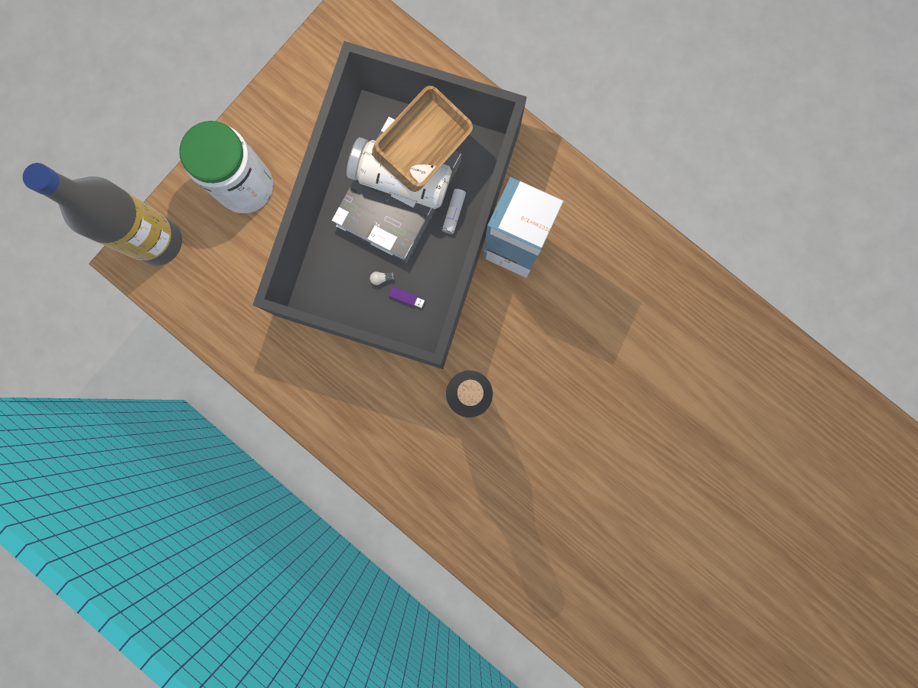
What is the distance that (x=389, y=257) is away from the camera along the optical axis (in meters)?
1.052

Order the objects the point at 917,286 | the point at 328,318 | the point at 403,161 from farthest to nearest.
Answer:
the point at 917,286, the point at 328,318, the point at 403,161

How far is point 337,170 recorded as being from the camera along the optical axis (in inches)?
41.88

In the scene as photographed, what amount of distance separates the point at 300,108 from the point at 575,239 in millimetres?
463

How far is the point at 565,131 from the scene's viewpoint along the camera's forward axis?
76.45 inches

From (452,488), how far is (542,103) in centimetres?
129.3

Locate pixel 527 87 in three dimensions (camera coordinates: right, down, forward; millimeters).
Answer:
(189, -710, 1953)

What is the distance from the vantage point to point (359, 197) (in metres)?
1.024

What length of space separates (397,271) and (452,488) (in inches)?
12.97

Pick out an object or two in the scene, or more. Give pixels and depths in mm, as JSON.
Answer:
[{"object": "box", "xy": [519, 226], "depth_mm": 863}, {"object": "jar", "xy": [226, 167], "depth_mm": 911}]

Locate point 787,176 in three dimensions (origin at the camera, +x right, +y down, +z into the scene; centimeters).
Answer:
(89.8, -45.7, 192.9)

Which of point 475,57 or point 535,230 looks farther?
point 475,57

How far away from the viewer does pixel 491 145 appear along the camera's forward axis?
3.498 feet

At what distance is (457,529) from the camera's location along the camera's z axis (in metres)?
1.021

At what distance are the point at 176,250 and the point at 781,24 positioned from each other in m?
1.774

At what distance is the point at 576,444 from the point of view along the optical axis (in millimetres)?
1031

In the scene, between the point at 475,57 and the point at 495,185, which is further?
the point at 475,57

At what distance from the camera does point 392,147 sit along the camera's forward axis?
0.958 meters
